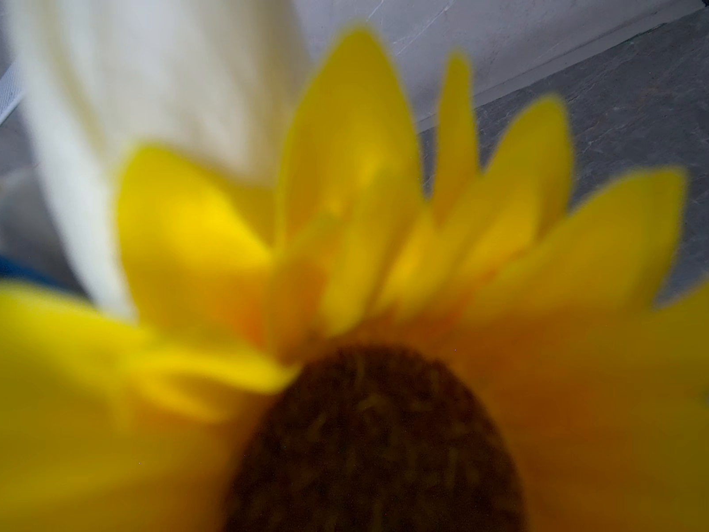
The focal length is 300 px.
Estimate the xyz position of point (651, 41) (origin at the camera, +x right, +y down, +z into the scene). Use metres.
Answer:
(0.306, -0.215, 0.304)

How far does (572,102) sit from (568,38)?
88mm

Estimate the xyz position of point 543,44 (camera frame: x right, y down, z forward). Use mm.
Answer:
(226, -246, 353)

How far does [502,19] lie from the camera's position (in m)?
0.328

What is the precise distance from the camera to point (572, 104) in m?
0.321

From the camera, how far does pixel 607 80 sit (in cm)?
31.2

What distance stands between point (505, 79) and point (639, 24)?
13.0cm

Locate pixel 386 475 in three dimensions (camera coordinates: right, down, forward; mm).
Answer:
(8, 48, 73)

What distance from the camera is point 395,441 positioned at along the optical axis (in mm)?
80

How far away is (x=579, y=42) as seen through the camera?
0.344 m

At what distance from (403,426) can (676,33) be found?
0.456 metres

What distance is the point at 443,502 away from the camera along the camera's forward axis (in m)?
0.067

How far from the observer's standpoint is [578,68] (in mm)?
332

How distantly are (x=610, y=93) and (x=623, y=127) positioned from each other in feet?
0.144

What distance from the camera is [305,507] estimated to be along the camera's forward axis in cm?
6.4

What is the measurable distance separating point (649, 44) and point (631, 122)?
9.0 centimetres

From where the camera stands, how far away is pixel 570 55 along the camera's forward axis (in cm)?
34.1
